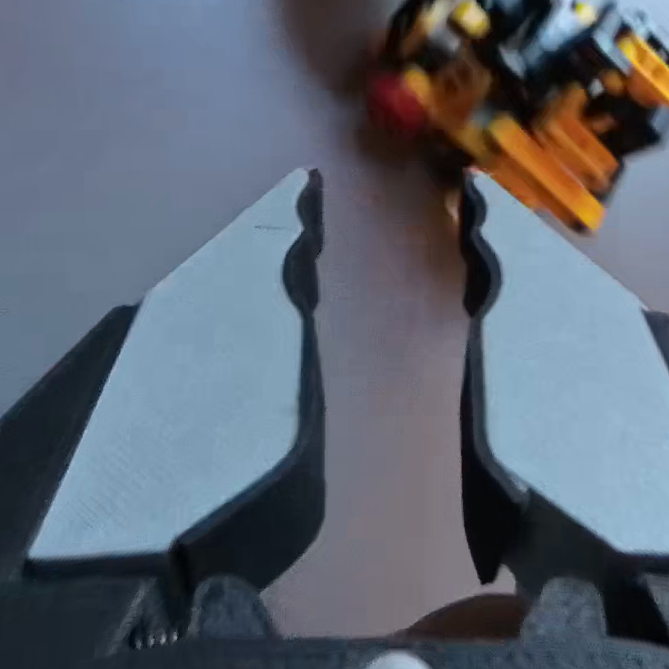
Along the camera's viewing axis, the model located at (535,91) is 15.5 cm out.
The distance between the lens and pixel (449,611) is 17.5 cm.
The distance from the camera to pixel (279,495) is 7.4 cm.
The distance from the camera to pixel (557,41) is 15.2 cm.
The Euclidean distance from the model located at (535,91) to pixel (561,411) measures 10.7 cm.
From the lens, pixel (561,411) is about 7.8 cm away.
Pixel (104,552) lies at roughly 6.9 cm from the camera.
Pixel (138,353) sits 9.0 cm from the camera.
